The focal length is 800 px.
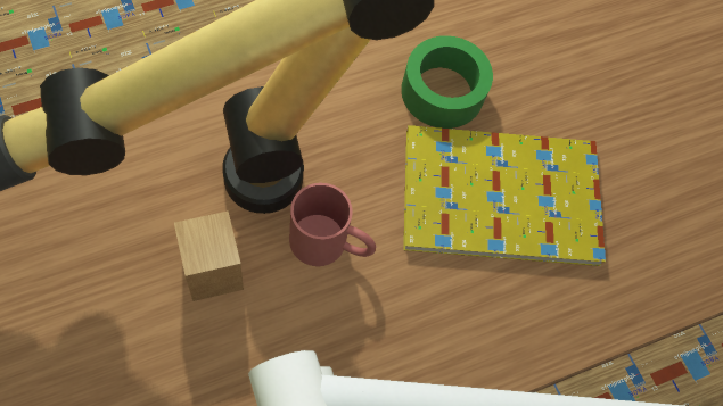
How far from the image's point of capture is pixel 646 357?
5.664ft

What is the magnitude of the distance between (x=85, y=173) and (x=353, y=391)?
0.375 meters

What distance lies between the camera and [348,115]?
103.9 cm

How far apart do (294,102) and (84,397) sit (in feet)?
1.297

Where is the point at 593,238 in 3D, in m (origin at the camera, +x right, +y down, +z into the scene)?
(0.280, 0.043, 0.984)

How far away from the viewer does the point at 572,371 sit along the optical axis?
0.929m

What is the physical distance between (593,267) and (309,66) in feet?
1.486

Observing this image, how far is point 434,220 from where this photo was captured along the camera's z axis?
3.191 feet

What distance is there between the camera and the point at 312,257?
0.924 m

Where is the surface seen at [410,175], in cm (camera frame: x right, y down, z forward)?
(6.0, -3.4, 99.4)

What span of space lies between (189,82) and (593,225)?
0.530m

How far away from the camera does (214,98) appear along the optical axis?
1.029m

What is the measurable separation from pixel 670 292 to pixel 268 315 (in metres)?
0.482

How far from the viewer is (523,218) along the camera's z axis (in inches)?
38.79

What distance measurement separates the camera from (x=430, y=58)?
105.4 centimetres

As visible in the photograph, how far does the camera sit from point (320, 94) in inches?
31.06

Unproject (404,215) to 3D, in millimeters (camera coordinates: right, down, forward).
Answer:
(53, 15, 987)
